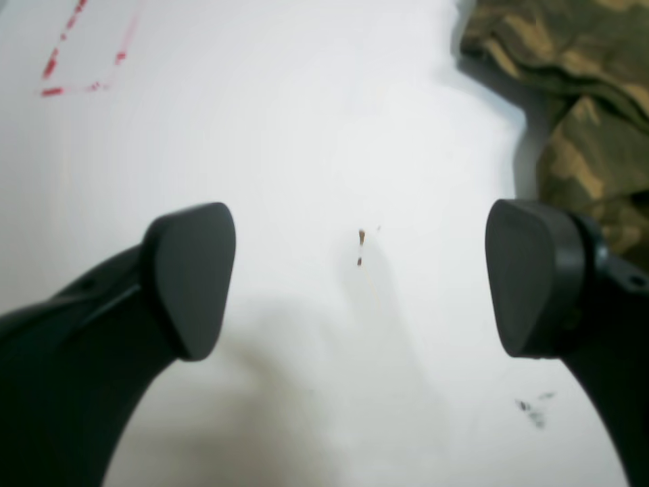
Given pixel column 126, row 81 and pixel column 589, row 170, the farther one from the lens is pixel column 126, row 81.
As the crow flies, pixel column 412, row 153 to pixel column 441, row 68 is 6.9 centimetres.
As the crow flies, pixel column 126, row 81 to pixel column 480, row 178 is 31.2 centimetres.
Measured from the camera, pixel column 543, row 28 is 19.1 centimetres away.
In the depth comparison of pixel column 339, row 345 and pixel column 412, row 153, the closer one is pixel column 339, row 345.
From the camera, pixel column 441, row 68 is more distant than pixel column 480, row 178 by 3.9 centimetres.
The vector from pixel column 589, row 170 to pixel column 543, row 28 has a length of 9.2 centimetres.
